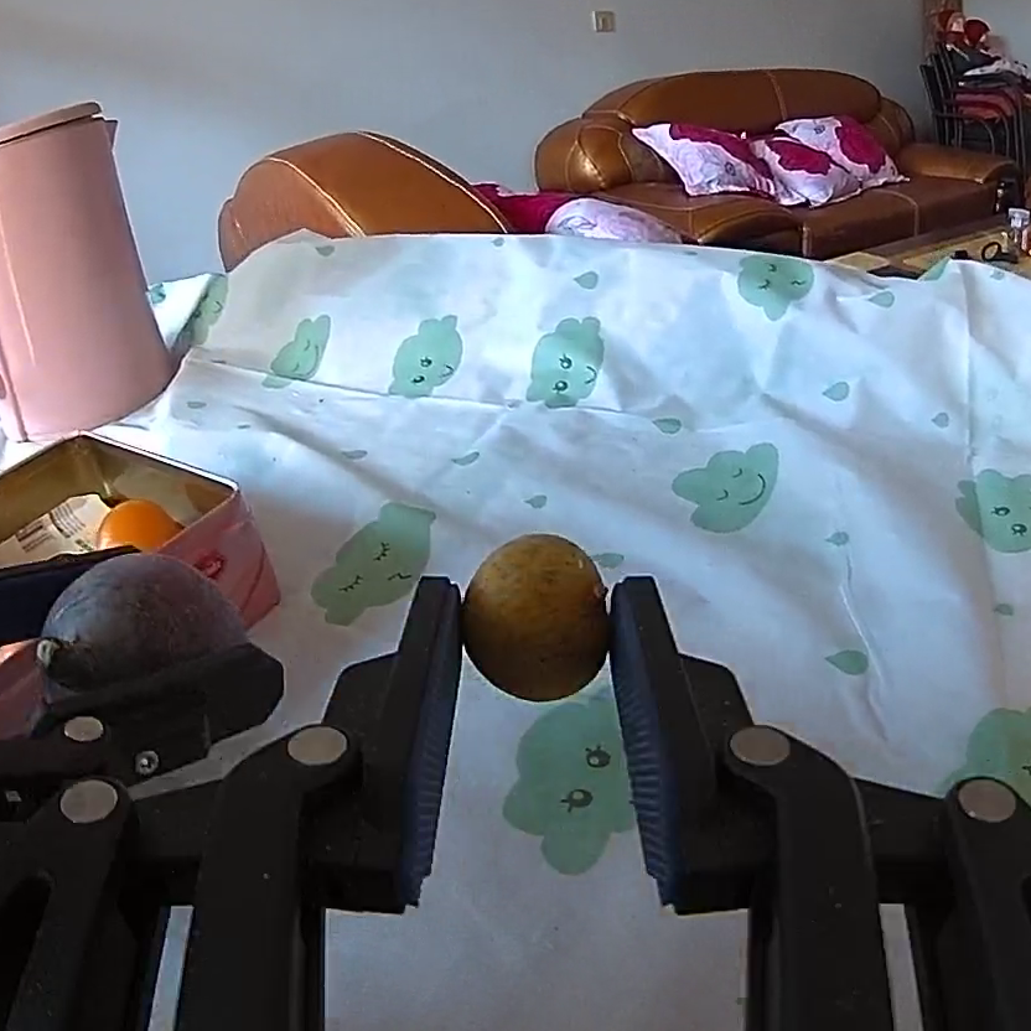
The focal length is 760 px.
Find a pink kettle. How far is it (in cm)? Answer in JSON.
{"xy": [37, 281], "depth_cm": 41.7}
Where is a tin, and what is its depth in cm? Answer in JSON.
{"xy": [223, 511], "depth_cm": 25.1}
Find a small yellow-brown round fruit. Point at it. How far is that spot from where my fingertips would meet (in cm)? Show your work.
Where the fingertips would meet: pixel (535, 613), depth ~ 12.9 cm
Small yellow-brown round fruit: pixel (535, 632), depth ~ 11.2 cm
Forward = object depth - fingertip depth = 11.2 - 12.9 = -1.7 cm
Right of the fingertips ~ 0.0 cm
Down from the fingertips ~ -0.2 cm
Total distance = sqrt(forward**2 + right**2 + down**2) = sqrt((-1.7)**2 + 0.0**2 + (-0.2)**2) = 1.7 cm
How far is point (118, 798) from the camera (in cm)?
6.4
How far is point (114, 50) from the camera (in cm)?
194.5
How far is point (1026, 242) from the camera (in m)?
1.607
